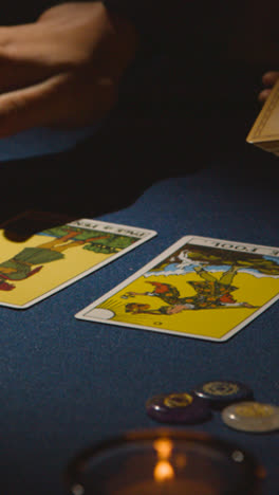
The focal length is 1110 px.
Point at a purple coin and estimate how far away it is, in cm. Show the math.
Location: (178, 408)
Edges: (146, 406), (209, 410)
Apparent size = √((209 − 146)² + (410 − 406)²) = 63 px
Real size ≈ 2.5 cm
Depth = focal length × real size ÷ apparent size = 1110 × 2.5 ÷ 63 = 44.0 cm
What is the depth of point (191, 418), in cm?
43.2
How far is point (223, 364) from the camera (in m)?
0.483
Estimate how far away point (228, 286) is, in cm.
56.3
